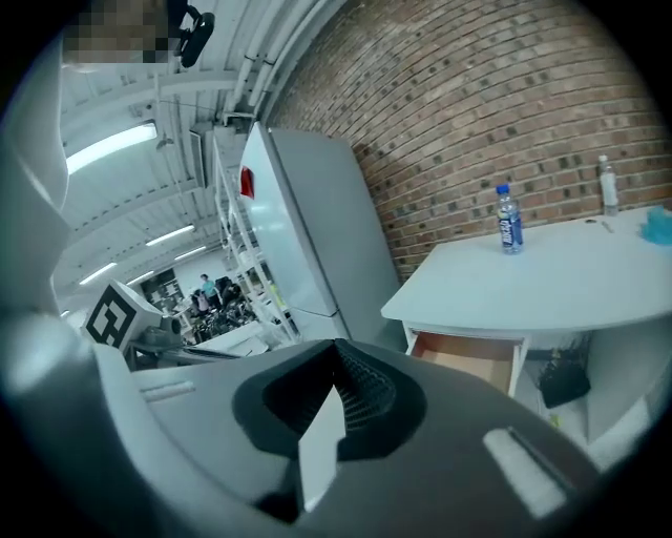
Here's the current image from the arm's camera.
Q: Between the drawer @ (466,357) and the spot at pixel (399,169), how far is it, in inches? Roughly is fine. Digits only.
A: 35
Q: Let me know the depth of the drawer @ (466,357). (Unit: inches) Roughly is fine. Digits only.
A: 14
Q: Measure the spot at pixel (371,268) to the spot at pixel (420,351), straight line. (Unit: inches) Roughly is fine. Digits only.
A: 18
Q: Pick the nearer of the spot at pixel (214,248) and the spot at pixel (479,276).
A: spot at pixel (479,276)
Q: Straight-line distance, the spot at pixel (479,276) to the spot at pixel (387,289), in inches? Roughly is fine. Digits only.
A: 22
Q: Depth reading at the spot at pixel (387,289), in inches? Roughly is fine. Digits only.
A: 35
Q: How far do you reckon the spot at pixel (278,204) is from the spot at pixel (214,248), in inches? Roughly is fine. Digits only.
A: 152
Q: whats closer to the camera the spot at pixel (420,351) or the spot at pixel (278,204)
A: spot at pixel (420,351)
